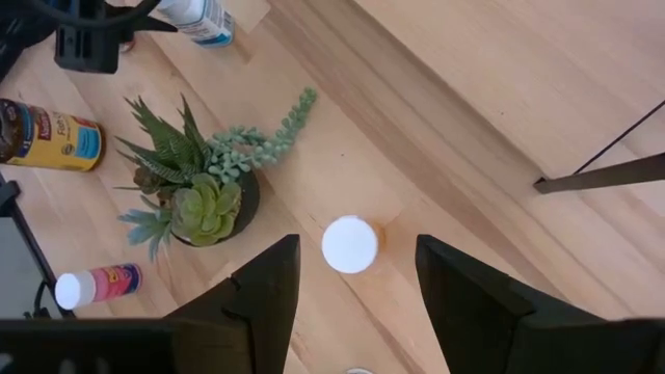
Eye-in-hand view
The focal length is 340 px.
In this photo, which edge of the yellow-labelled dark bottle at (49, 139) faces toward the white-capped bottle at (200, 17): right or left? right
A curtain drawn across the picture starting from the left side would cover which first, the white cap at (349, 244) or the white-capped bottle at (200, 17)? the white-capped bottle
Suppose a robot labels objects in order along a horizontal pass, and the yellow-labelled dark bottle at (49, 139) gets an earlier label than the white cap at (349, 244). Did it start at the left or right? left
